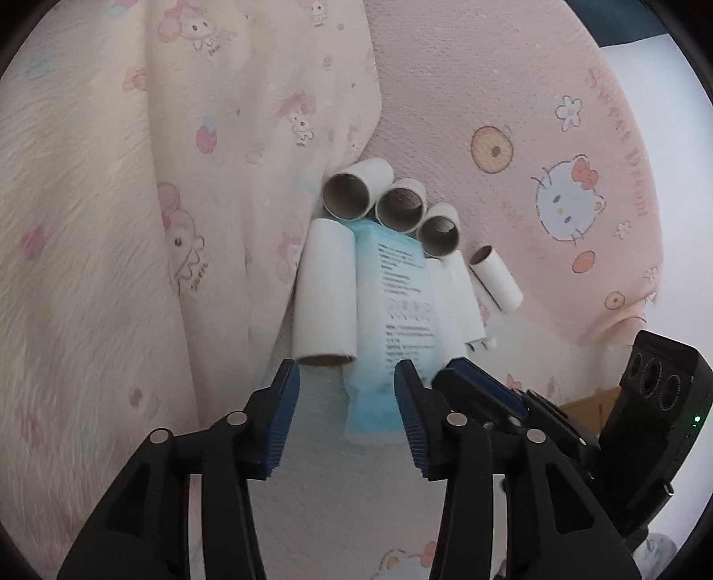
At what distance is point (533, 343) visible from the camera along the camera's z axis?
0.412 m

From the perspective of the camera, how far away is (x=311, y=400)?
0.575ft

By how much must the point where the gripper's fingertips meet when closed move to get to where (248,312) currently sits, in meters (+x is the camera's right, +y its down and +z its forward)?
(-0.052, -0.027, 0.001)

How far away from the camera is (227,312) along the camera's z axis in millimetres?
115

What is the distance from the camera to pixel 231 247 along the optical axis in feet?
0.384

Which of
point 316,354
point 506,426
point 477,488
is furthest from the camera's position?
point 316,354

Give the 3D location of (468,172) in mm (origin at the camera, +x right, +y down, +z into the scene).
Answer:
(148, -158, 298)

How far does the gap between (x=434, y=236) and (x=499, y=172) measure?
165mm

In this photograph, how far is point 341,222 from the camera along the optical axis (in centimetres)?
21.6

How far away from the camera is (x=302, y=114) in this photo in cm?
15.1

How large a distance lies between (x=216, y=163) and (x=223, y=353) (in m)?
0.085

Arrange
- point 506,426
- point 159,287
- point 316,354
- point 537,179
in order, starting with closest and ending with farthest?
point 159,287, point 506,426, point 316,354, point 537,179

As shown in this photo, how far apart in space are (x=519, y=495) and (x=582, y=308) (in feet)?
2.162

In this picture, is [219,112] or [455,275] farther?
[455,275]

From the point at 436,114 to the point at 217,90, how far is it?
26.3cm

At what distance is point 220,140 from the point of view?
0.317ft

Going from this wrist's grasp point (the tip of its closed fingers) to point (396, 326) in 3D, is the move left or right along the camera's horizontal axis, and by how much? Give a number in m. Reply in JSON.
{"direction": "right", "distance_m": 0.031}

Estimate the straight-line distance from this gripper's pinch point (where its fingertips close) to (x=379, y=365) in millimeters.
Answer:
48

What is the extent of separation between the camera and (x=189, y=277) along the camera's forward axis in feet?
0.307

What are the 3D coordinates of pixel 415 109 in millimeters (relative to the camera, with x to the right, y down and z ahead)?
(74, -216, 256)

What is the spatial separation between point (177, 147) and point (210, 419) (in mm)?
114

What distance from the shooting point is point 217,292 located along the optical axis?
10.9 centimetres

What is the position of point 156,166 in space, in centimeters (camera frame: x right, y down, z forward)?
(-6.5, -4.4, 6.7)

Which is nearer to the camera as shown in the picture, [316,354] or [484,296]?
[316,354]

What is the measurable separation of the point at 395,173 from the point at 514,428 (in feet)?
0.954

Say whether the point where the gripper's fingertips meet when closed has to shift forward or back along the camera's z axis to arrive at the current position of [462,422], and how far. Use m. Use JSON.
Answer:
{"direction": "back", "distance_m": 0.055}

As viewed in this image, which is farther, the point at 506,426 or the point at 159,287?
the point at 506,426
